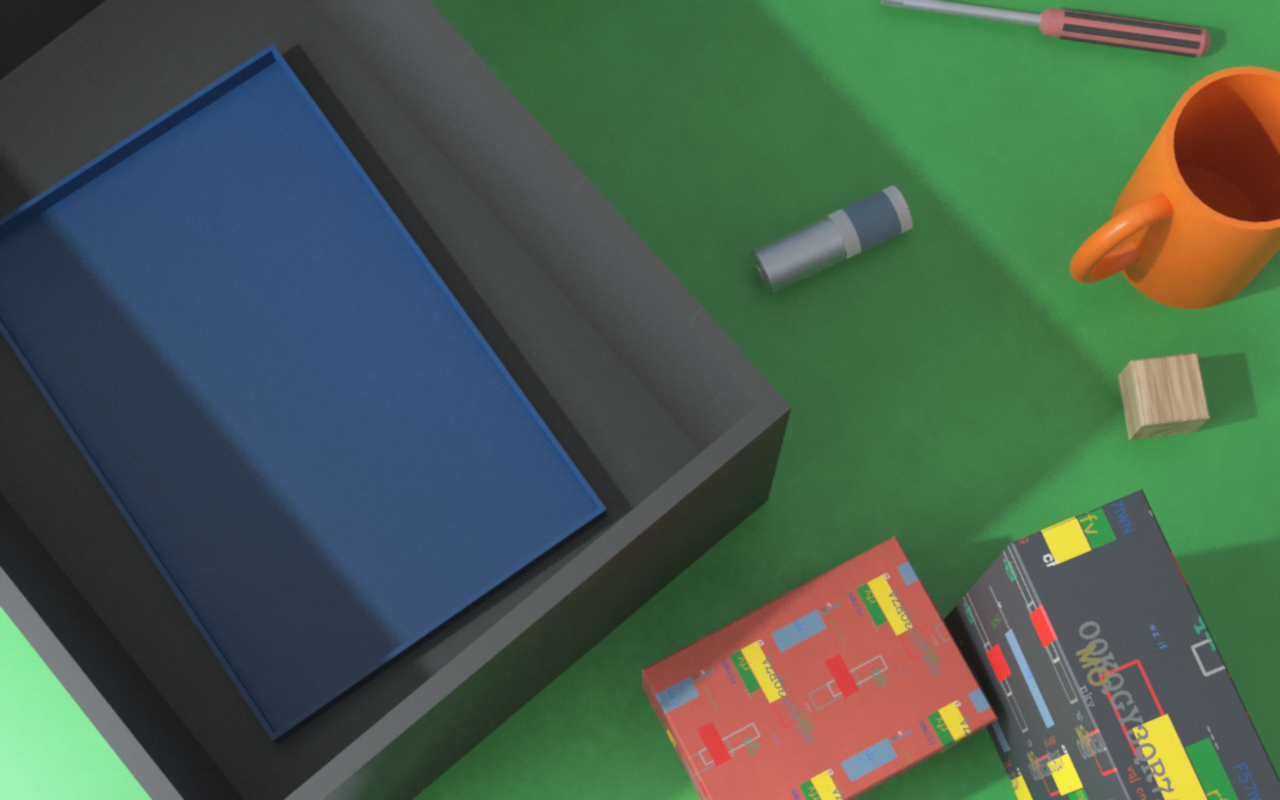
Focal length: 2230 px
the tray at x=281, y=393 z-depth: 38.4in
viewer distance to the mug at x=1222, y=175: 39.3in
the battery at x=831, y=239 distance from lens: 38.4in
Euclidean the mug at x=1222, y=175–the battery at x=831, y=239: 7.1in
